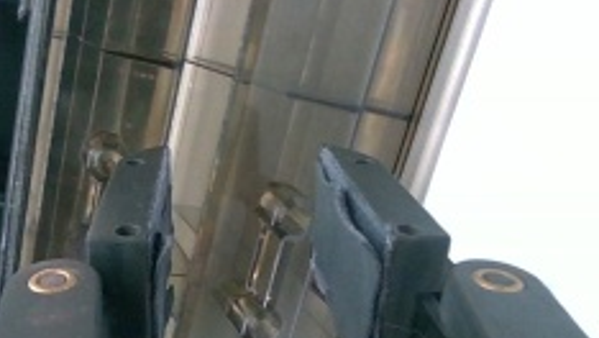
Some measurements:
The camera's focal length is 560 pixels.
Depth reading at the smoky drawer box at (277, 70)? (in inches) ~4.8 inches
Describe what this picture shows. Two dark gripper fingers with worn padding reach toward a shiny, see-through, smoky-brown object with clear handle-like parts, beside a bright white area.
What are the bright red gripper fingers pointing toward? The gripper fingers are dark grey, not bright red, and they point toward a see-through, smoky-brown object.
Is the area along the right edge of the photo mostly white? Yes, the area along the right edge is mostly bright white.
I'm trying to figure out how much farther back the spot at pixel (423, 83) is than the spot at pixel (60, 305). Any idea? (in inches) ~3.8 inches
